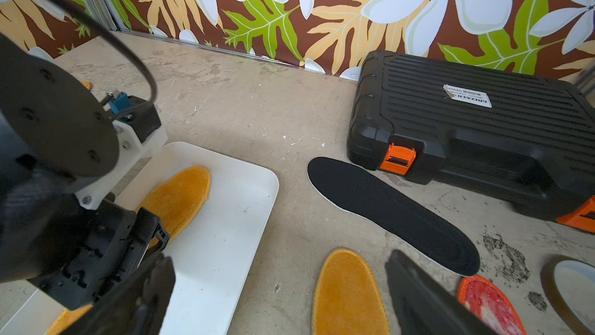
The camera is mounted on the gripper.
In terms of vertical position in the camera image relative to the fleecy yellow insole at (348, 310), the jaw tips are further up.
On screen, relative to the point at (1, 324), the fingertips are higher.
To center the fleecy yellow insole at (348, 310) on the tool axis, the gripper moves 3.1 inches to the right and 7.0 inches down.
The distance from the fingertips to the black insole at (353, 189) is 10.7 inches.
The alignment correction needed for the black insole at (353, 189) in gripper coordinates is 4.6 inches to the right and 5.1 inches down.
